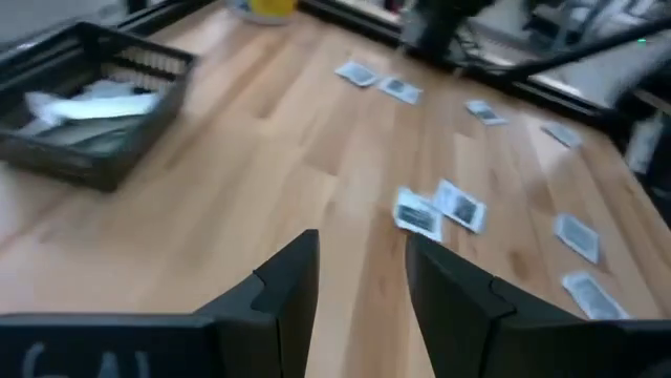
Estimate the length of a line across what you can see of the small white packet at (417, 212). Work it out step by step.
Actual size ≈ 4.8 cm
Opposite edges: (396, 204), (441, 222)
Size in pixels = √((441 − 396)² + (222 − 204)²) = 48 px
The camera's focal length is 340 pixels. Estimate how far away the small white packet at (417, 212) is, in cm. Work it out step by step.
Distance from the camera = focal length × actual size ÷ size in pixels = 340 × 4.8 ÷ 48 = 34.0 cm
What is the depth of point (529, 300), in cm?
6.5
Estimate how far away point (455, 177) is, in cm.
39.8
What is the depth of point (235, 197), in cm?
28.9
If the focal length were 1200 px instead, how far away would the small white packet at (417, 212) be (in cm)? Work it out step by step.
Distance from the camera = focal length × actual size ÷ size in pixels = 1200 × 4.8 ÷ 48 = 120.0 cm
